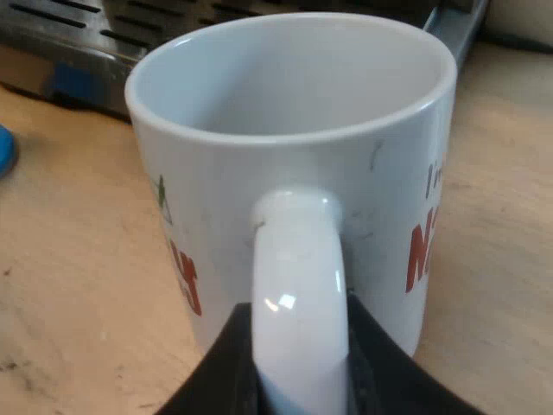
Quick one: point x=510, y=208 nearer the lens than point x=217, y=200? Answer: no
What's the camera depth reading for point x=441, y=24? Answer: approximately 0.320 m
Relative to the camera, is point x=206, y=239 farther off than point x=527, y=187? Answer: no
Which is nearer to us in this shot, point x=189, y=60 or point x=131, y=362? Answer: point x=189, y=60
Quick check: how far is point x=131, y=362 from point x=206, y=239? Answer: approximately 0.188 m
